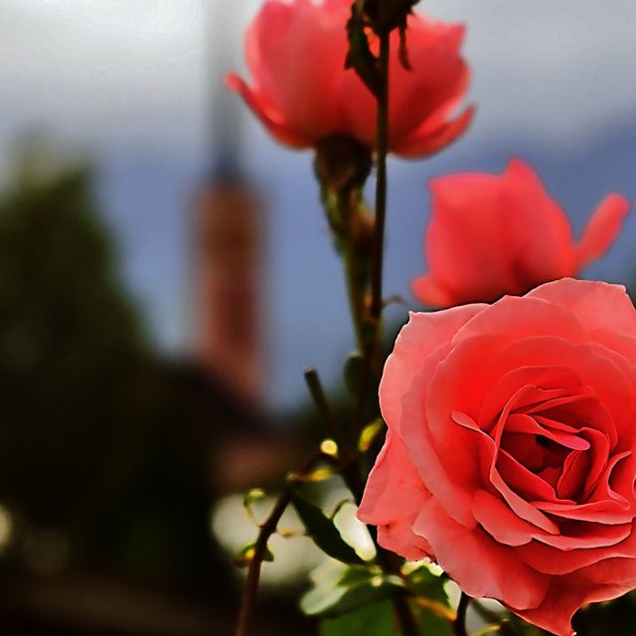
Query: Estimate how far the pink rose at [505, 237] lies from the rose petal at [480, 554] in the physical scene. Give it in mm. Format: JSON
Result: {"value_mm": 242}
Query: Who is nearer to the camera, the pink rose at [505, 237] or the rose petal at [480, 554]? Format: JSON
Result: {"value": "rose petal"}
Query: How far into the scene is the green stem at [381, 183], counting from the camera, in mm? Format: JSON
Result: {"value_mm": 568}
